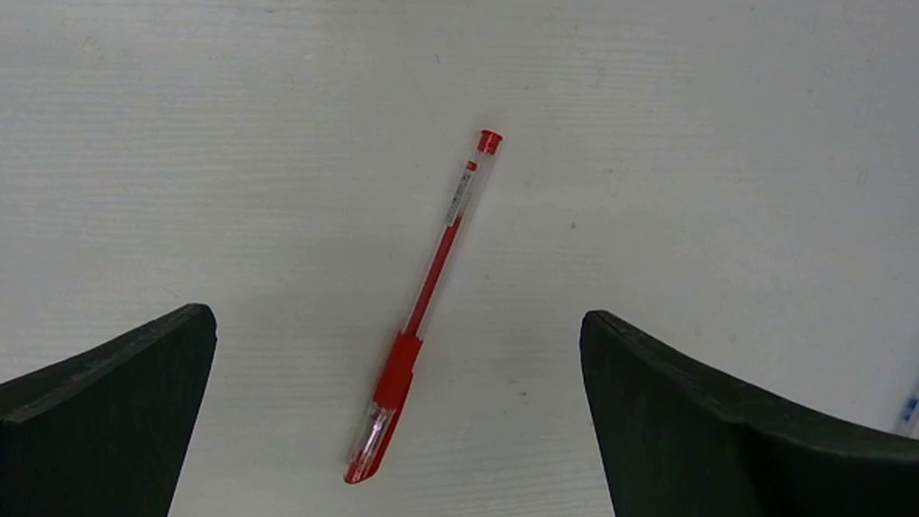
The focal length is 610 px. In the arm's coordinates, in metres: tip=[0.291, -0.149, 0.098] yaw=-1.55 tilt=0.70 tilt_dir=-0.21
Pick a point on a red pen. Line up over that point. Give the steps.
Red pen: at (385, 407)
Going straight down, the gripper lands at: (360, 252)
Gap right in the picture ≈ 0.009 m
Gap up in the picture ≈ -0.062 m
Picture right, in the arm's axes = (cos(yaw), sin(yaw)) = (cos(-1.55), sin(-1.55)) = (0.021, -1.000)
Picture up, in the arm's axes = (-sin(yaw), cos(yaw)) = (1.000, 0.021)
Move = gap right × picture right + gap up × picture up = 0.009 × (0.021, -1.000) + (-0.062) × (1.000, 0.021) = (-0.062, -0.010) m
Goal = tip + move = (0.291, -0.149) + (-0.062, -0.010) = (0.229, -0.159) m
Length of the move = √((-0.062)² + (-0.010)²) = 0.063 m
Lined up already (within 0.02 m)? 0.063 ≥ 0.02, so no
